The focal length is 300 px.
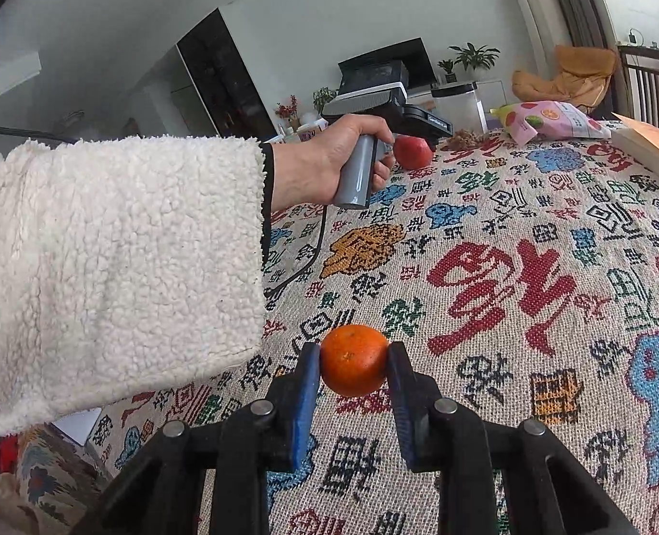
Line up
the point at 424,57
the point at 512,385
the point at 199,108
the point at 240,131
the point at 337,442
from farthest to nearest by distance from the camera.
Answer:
the point at 199,108, the point at 240,131, the point at 424,57, the point at 337,442, the point at 512,385

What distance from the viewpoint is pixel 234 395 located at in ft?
0.72

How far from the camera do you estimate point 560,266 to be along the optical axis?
17.9 centimetres

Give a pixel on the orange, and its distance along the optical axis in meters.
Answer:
(355,360), 0.114 meters

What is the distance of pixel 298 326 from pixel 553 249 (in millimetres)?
233

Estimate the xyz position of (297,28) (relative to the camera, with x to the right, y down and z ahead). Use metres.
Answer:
(-0.389, -2.470, 2.305)

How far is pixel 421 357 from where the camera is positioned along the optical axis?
18.1 centimetres

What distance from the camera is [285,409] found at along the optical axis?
7.8 cm

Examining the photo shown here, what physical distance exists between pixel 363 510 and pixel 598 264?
236 mm

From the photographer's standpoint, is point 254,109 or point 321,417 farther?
point 254,109

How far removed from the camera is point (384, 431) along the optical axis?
0.490 ft

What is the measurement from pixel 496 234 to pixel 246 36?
353.6 cm

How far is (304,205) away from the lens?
0.51 metres

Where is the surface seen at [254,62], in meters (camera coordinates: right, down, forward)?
(-0.867, -2.245, 2.611)

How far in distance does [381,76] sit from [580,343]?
35.0 centimetres

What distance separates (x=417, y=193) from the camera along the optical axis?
372 mm

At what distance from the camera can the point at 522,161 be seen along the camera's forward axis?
0.33 m

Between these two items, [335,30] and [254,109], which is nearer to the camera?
[335,30]
